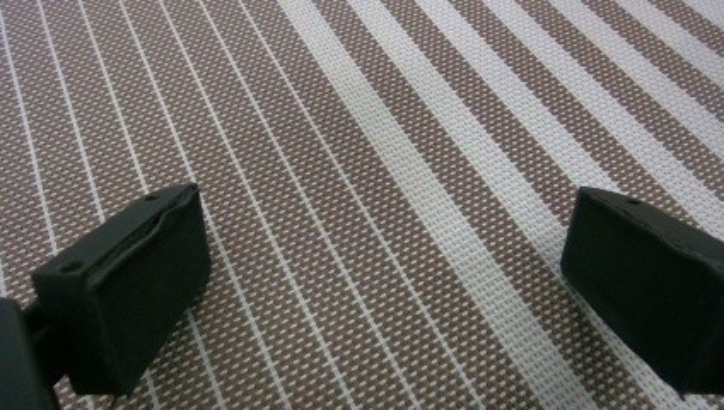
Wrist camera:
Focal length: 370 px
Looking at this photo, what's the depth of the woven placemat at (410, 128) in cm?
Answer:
11.3
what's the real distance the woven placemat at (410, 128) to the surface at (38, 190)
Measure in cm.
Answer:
10.7
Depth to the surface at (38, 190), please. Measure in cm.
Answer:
10.3
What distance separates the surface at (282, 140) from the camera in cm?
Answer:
11.0
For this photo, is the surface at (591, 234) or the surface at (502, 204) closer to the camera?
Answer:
surface at (591, 234)
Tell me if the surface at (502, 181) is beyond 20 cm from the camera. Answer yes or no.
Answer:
No
